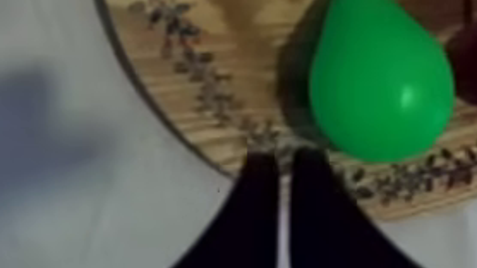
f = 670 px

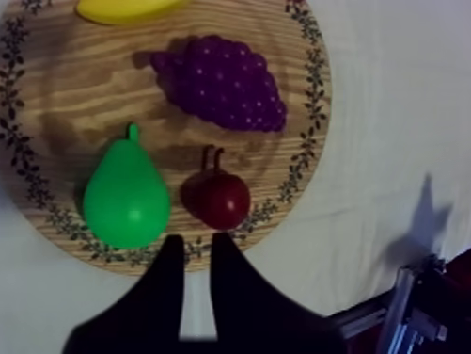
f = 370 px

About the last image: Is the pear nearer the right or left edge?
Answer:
Left
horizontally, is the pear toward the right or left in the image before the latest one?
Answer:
Right
